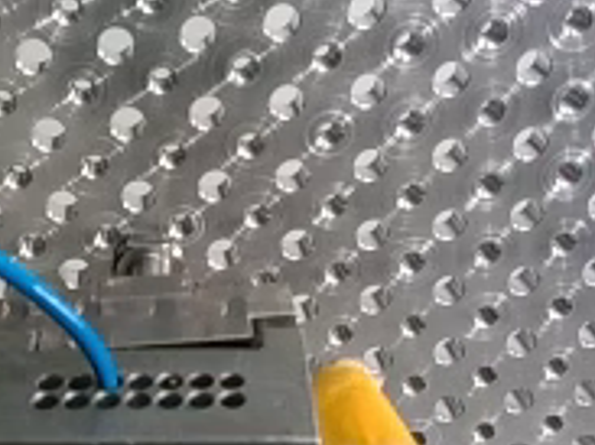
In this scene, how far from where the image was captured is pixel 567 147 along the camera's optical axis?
260 millimetres

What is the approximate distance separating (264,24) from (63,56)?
48mm

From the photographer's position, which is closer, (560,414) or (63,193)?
(63,193)

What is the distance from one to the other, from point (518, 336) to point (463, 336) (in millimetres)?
16

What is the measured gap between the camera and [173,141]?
24.2 cm

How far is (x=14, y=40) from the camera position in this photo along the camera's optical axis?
8.88 inches

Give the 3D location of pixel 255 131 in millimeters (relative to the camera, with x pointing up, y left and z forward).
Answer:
(23, 10, 245)

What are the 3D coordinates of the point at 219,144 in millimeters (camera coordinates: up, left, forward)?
(20, 19, 245)

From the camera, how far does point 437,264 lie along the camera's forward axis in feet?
0.88

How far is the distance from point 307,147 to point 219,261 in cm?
3.9

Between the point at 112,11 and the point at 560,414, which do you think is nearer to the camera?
the point at 112,11

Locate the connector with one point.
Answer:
(134, 443)

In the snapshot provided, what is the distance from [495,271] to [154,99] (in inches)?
4.07

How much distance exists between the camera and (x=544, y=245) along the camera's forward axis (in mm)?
272

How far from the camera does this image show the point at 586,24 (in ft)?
0.81

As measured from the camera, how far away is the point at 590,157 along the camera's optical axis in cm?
26.2

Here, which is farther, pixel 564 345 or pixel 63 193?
pixel 564 345

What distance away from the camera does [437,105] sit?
24.9 cm
